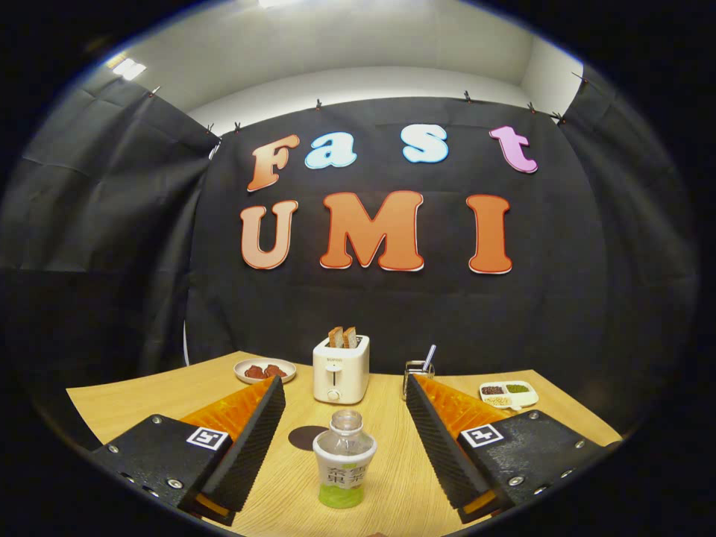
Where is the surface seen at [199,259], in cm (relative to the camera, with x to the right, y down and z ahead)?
(-74.8, -5.9, 98.6)

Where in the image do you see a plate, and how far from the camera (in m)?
(264, 371), 0.627 m

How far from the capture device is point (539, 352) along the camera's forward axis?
1.980ft

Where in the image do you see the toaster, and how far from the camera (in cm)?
(341, 369), 47.3 cm

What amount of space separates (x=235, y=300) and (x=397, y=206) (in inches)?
29.53

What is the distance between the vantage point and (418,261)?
0.716 m

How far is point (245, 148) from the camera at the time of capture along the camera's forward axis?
3.452ft

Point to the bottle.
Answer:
(344, 459)

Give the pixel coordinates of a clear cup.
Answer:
(415, 369)

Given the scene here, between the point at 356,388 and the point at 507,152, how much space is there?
1027 millimetres

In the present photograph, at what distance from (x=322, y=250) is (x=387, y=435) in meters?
0.644

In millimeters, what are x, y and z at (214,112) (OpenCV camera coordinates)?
(-1130, -1477, 1320)

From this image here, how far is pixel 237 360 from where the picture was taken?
713 millimetres

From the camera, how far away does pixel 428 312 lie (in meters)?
0.699

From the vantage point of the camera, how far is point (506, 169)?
696mm

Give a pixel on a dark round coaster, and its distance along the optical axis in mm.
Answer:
(303, 438), 329 mm

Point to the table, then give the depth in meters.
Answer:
(160, 399), 0.340 meters

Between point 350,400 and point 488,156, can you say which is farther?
point 488,156

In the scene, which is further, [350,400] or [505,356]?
[505,356]

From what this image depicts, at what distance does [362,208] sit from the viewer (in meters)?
0.779

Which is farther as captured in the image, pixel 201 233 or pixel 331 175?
pixel 201 233

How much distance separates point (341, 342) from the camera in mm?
589

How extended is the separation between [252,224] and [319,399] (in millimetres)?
779
